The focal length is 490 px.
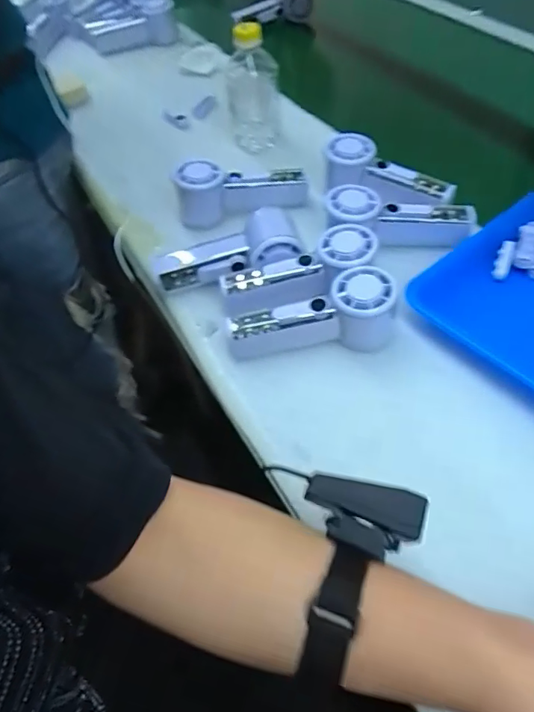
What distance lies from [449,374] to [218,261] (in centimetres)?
24.9

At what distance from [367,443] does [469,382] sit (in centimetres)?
10.3

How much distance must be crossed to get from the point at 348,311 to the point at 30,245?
417 millimetres

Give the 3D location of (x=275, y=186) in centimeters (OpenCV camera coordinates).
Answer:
(1.1, -19.8, 57.0)

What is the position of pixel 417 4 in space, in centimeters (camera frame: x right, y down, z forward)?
(31.2, -72.7, 98.9)

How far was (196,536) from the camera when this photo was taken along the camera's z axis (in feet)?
1.011

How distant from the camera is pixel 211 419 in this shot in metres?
0.853

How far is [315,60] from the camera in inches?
38.63

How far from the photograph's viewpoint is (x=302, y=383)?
0.435 m

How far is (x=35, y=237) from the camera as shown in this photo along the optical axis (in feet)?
2.008

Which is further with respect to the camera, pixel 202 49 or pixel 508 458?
pixel 202 49

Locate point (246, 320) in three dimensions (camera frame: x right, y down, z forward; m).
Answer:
(-0.018, -0.032, 0.449)

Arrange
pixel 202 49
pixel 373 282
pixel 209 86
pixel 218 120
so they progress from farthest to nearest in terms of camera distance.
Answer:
pixel 202 49 > pixel 209 86 > pixel 218 120 > pixel 373 282

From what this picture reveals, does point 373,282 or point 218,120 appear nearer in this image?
point 373,282

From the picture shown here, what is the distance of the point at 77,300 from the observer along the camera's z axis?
0.691 metres

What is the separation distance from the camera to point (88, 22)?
40.61 inches

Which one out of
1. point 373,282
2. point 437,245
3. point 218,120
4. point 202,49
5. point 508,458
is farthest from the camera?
point 202,49

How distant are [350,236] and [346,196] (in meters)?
0.060

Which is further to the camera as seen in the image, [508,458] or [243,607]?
[508,458]

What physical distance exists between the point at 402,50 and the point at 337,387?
0.959 m

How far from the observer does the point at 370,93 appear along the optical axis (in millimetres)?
899

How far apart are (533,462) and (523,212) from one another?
281 mm

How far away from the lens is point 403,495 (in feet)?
0.970
